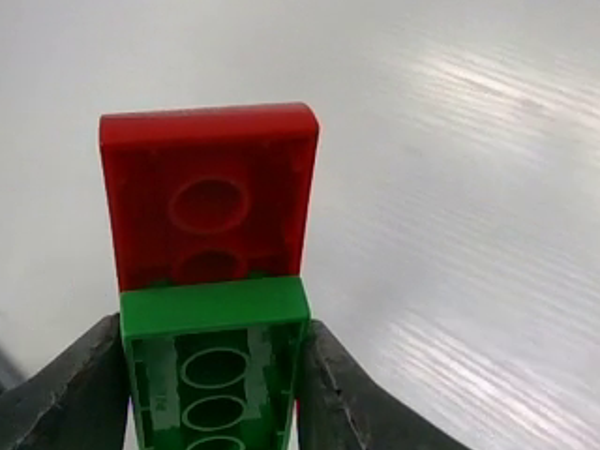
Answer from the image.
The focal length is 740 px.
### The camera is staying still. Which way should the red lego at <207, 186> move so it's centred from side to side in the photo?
Right

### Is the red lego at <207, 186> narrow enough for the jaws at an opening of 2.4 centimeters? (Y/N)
N

